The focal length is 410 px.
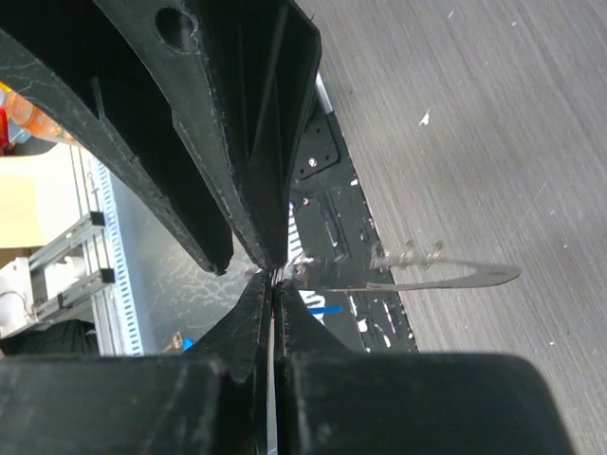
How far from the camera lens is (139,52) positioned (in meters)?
0.090

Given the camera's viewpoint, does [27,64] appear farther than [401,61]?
No

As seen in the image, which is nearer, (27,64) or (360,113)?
(27,64)

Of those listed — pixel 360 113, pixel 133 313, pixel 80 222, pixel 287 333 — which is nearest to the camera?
pixel 287 333

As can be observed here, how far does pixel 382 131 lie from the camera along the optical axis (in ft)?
1.670

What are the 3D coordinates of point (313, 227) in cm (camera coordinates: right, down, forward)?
(1.2, 0.1, 54.5)

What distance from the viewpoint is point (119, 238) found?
29.47 inches

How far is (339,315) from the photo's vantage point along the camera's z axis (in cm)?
51.9

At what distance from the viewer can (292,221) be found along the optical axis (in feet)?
1.840

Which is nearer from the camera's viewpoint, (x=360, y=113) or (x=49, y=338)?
(x=360, y=113)

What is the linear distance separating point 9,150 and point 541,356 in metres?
3.164

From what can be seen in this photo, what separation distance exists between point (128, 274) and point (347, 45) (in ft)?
1.746

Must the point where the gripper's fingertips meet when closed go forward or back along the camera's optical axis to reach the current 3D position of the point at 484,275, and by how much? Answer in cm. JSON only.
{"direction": "forward", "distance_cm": 29.2}

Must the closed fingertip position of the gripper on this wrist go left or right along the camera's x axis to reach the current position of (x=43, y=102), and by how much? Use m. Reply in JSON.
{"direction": "left", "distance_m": 0.057}

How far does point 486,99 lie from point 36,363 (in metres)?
0.497

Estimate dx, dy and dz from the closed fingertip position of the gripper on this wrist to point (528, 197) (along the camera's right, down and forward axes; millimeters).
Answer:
(238, -50, 277)

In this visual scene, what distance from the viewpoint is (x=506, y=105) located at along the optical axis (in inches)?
17.40

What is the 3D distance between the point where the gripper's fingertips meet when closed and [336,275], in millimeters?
378

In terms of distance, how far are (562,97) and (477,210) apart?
0.135 meters

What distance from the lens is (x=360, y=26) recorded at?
0.534 metres

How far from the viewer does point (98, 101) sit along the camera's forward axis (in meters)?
0.103

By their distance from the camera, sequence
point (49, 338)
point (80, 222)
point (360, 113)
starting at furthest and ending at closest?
1. point (49, 338)
2. point (80, 222)
3. point (360, 113)

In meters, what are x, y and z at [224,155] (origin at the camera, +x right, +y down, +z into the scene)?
(-0.021, -0.019, 0.106)

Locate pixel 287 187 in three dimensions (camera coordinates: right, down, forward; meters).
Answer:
(-0.006, -0.014, 0.142)

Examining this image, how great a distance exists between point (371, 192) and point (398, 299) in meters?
0.132

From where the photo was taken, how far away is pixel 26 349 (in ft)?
2.739
